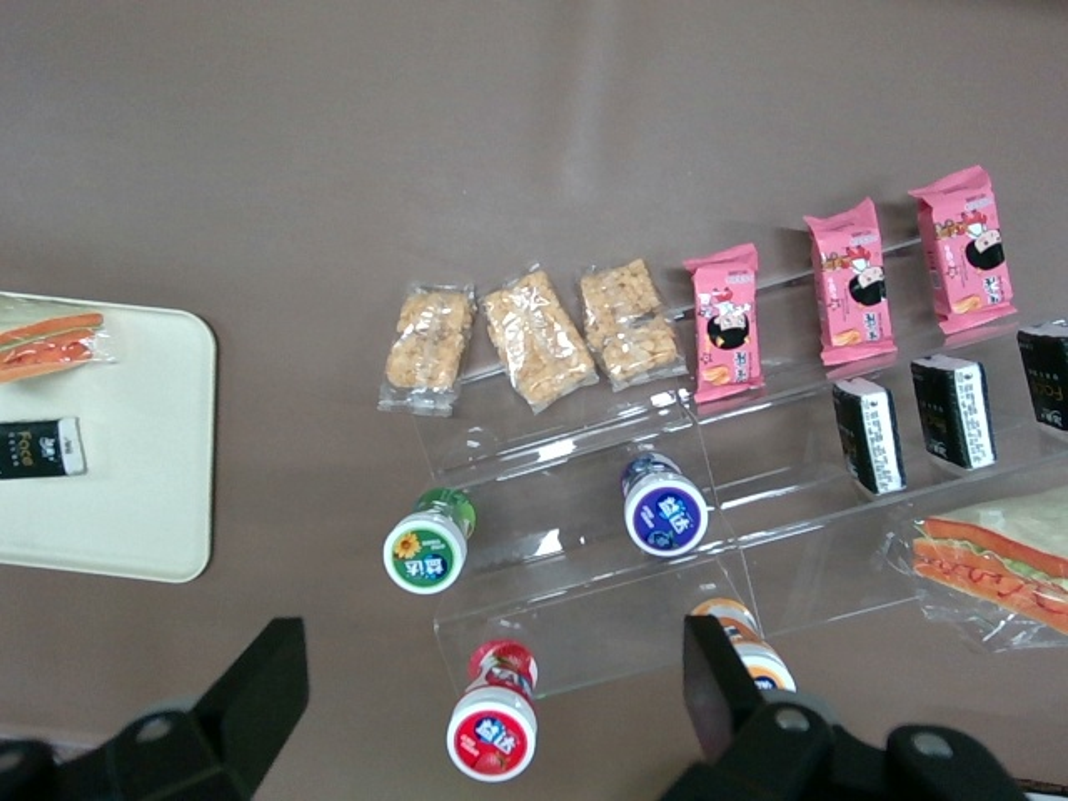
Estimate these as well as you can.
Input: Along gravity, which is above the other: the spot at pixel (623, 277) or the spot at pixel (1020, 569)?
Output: The spot at pixel (1020, 569)
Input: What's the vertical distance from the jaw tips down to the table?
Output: Around 44.1 cm
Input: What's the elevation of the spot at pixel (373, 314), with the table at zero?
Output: Around 0.0 cm
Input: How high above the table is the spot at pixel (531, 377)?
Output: Around 4.2 cm
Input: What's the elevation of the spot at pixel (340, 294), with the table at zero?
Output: Around 0.0 cm
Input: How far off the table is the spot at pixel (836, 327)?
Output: Around 6.4 cm
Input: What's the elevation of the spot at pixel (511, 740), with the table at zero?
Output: Around 22.9 cm
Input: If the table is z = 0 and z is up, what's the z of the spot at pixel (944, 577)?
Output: Around 16.7 cm
